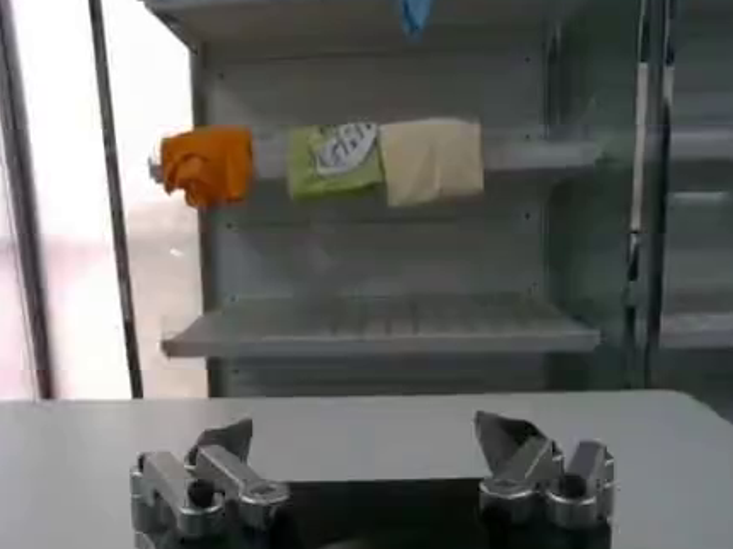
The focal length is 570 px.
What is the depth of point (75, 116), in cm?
173.0
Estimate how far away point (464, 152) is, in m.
1.072
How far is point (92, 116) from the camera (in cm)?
172.3
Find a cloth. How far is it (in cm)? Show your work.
Pixel: (433, 166)
Edges: (384, 166), (480, 155)
Span in the image = sqrt((480 - 384)**2 + (166 - 155)**2) = 97 px
Actual span ~ 18.4 cm
Depth = focal length * actual span / span in the image = 570 * 18.4 / 97 = 108.1 cm
